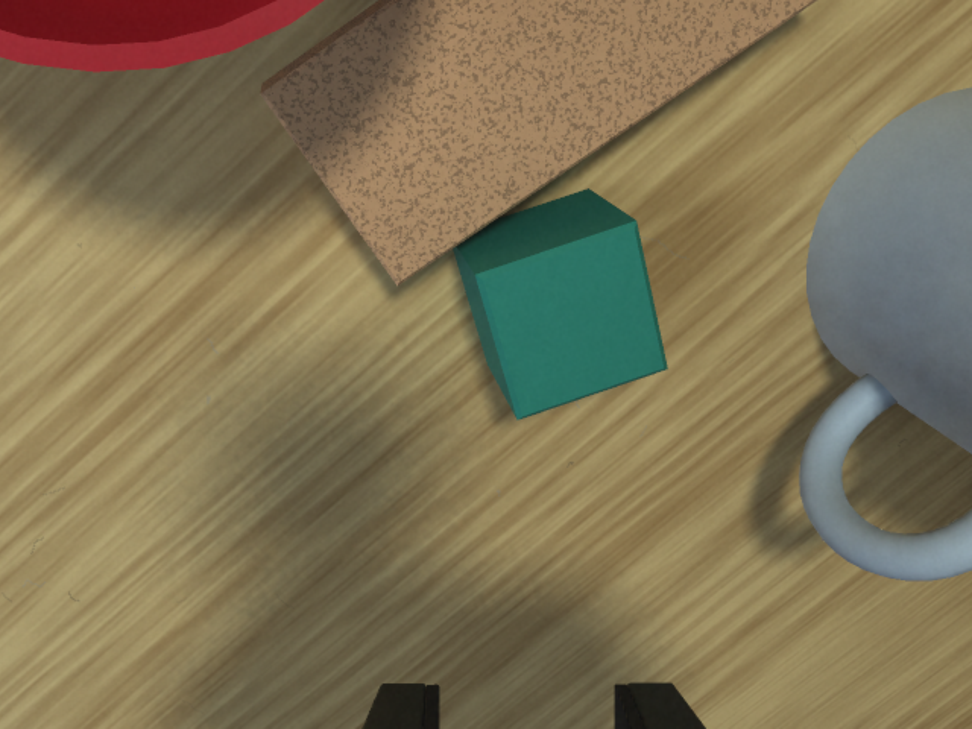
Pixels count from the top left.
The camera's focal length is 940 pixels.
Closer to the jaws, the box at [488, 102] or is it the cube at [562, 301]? The cube
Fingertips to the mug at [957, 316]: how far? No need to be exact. 119 mm
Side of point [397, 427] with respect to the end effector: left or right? Left
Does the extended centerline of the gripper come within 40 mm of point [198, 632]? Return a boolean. False
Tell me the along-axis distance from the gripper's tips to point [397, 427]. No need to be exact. 99 mm
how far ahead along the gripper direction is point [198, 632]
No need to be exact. 105 mm
